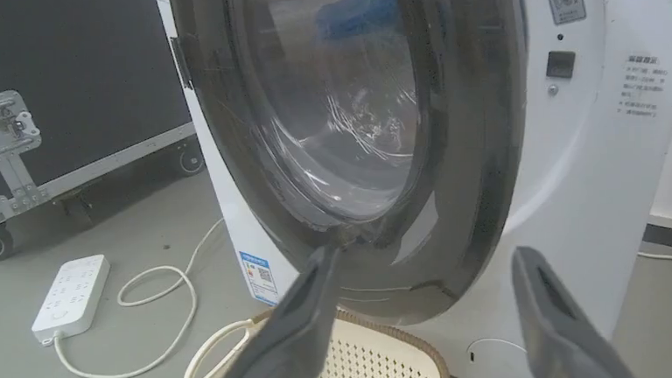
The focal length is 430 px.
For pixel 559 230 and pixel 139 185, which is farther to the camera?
pixel 139 185

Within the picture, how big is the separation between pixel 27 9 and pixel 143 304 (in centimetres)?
67.6

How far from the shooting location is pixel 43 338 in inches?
34.55

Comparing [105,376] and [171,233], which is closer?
[105,376]

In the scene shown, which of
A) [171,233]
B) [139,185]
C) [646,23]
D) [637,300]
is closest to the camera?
[646,23]

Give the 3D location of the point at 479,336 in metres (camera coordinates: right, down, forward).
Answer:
(0.188, 0.195, 0.528)

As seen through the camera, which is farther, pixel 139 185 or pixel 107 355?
pixel 139 185

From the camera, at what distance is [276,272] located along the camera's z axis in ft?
2.445

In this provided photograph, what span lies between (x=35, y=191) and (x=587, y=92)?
118.5cm

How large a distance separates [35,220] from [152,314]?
2.319ft

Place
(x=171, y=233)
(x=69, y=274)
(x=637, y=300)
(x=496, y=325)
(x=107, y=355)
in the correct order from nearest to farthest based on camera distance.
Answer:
1. (x=496, y=325)
2. (x=637, y=300)
3. (x=107, y=355)
4. (x=69, y=274)
5. (x=171, y=233)

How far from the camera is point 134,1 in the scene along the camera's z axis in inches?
48.75

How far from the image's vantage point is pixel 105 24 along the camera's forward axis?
46.73 inches

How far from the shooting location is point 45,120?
43.63 inches

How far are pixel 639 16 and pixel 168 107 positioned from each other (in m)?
1.285

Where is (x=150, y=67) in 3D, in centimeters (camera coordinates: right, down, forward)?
(-49.6, -32.4, 130.0)

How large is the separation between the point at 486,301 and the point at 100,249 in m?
1.028

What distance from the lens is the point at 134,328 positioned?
2.860 feet

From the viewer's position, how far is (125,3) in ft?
4.007

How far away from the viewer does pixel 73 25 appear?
3.702 feet

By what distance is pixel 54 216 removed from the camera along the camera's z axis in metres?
1.394

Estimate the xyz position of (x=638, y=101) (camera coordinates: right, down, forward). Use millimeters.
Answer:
(239, -72, 311)

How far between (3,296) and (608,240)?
4.012ft
